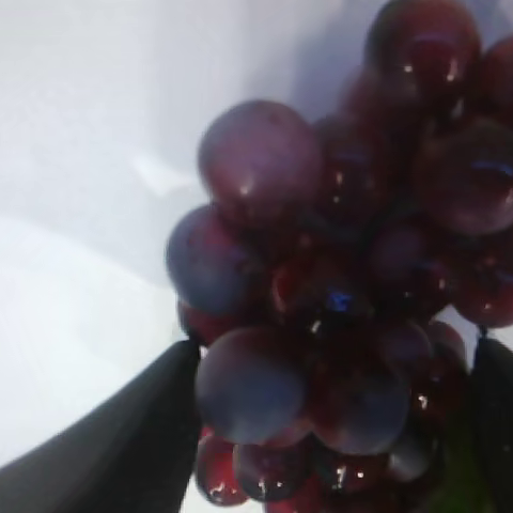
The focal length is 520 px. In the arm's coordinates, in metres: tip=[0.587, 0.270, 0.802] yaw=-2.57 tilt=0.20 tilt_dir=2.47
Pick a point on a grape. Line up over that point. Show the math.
Grape: pixel (258, 155)
Going straight down, the gripper lands at: (336, 376)
Gap right in the picture ≈ -0.013 m
Gap up in the picture ≈ 0.063 m
Picture right, in the arm's axes = (cos(yaw), sin(yaw)) = (cos(-2.57), sin(-2.57)) = (-0.841, -0.541)
Picture up, in the arm's axes = (-sin(yaw), cos(yaw)) = (0.541, -0.841)
Move = gap right × picture right + gap up × picture up = -0.013 × (-0.841, -0.541) + 0.063 × (0.541, -0.841) = (0.045, -0.046) m
New position = tip + move = (0.587, 0.270) + (0.045, -0.046) = (0.632, 0.224) m
Length of the move = √(0.045² + (-0.046)²) = 0.064 m
Lined up already (within 0.02 m)? 0.064 ≥ 0.02, so no
